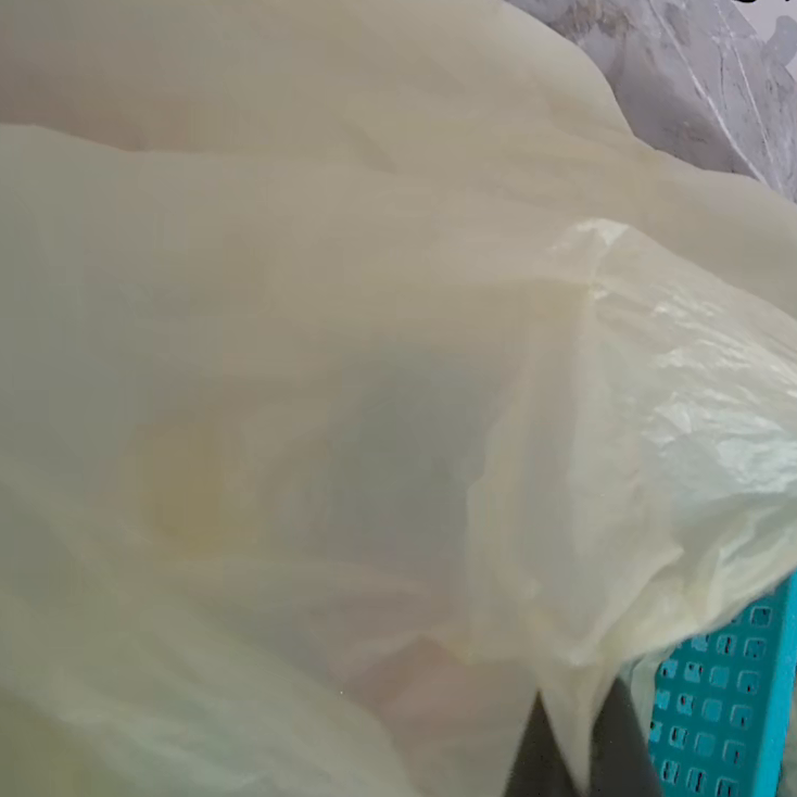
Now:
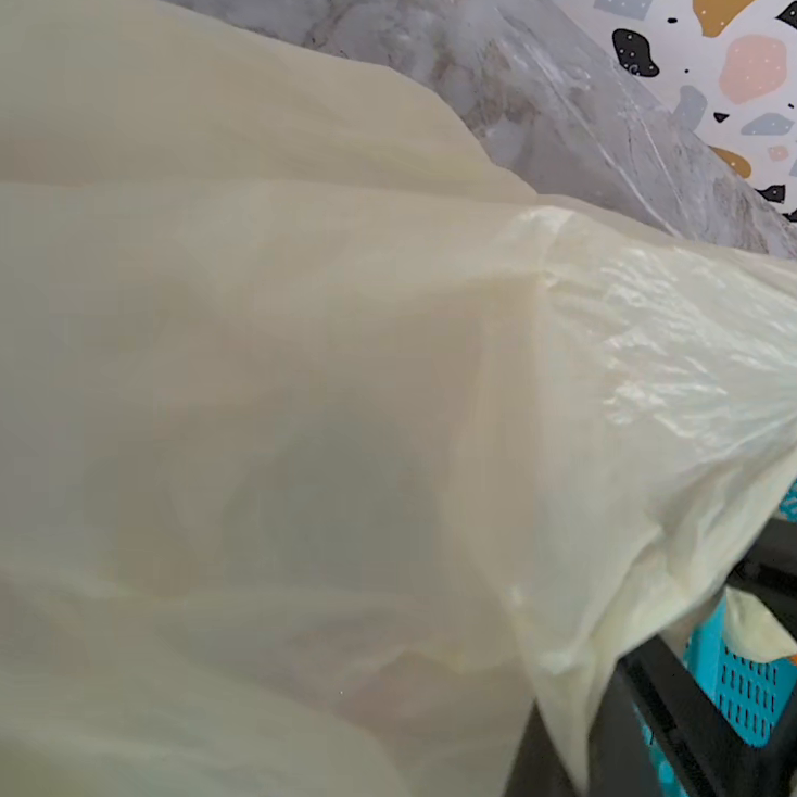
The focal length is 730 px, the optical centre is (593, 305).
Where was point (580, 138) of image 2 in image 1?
[671, 60]
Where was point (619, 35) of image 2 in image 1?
out of view
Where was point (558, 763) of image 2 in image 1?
on the gripper
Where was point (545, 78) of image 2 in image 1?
out of view
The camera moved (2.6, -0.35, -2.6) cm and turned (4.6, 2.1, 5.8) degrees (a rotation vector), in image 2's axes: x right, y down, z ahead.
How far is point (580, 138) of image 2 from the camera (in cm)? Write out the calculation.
Match in image 1: (671, 60)
Lens distortion: small, but non-square pixels can throw off triangulation
Depth ≈ 45.9 cm
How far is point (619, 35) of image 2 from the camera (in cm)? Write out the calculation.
Match in image 1: out of view, so can't triangulate
Depth ≈ 52.8 cm
